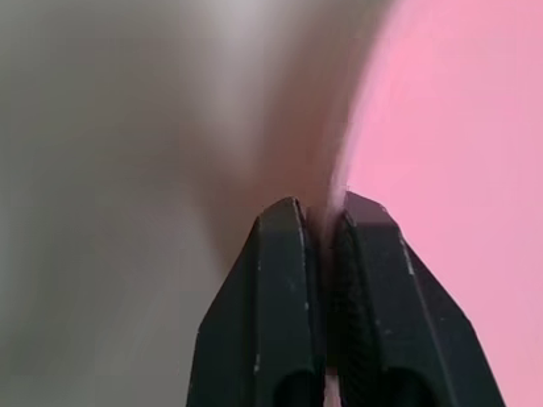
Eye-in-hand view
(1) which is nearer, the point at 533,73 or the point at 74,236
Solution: The point at 74,236.
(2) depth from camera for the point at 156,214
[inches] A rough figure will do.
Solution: 4 inches.
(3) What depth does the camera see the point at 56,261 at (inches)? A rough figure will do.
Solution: 4 inches.
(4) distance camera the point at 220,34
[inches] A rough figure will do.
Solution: 5 inches.
